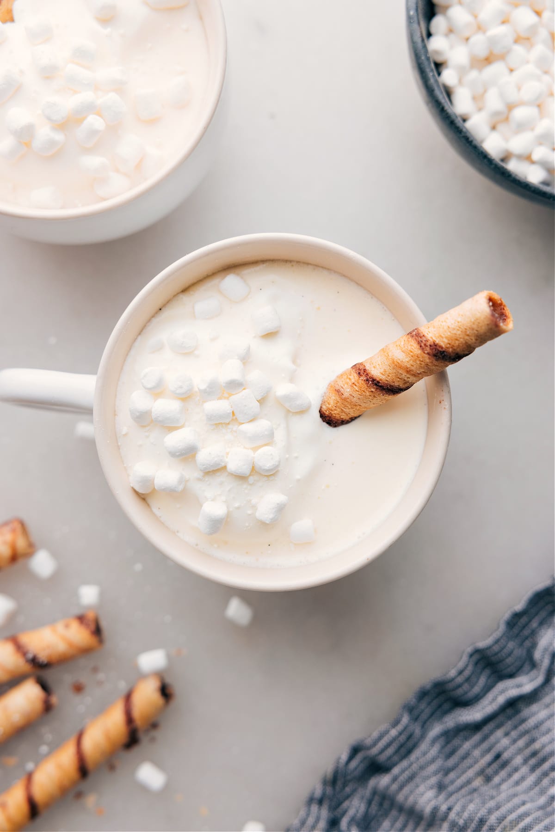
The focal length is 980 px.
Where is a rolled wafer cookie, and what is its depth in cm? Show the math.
Location: (414, 357)
Endpoints: (319, 413), (504, 303)
Size in pixels = sqrt((504 - 319)^2 + (413 - 303)^2) = 215 px
True size ≈ 6.2 cm
Distance = focal length * true size / size in pixels = 980 * 6.2 / 215 = 28.3 cm
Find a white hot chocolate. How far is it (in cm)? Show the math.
Location: (265, 416)
Endpoints: (211, 276), (318, 558)
Size in pixels = sqrt((318 - 211)^2 + (558 - 276)^2) = 302 px
True size ≈ 9.7 cm
Distance = focal length * true size / size in pixels = 980 * 9.7 / 302 = 31.5 cm
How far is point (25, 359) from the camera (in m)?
0.385
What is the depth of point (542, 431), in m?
0.393
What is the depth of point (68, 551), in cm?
39.0
